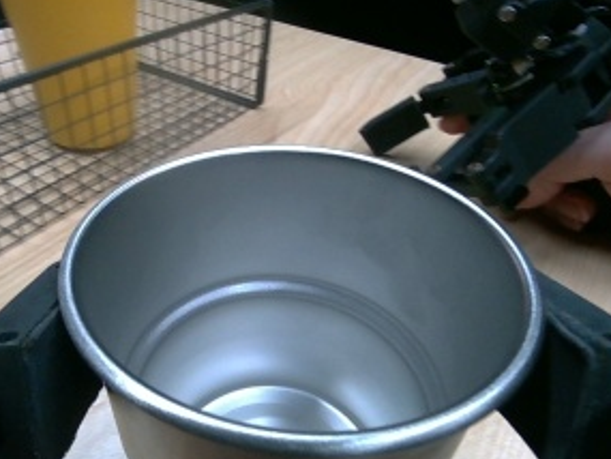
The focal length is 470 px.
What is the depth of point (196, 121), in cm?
34.6
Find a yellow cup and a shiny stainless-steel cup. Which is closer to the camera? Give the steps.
Yellow cup: pixel (65, 24), depth ≈ 24.4 cm
Shiny stainless-steel cup: pixel (303, 299), depth ≈ 12.4 cm
Compare the depths: 12.4 < 24.4
Closer to the camera: shiny stainless-steel cup
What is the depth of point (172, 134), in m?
0.329
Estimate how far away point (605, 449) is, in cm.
6.5
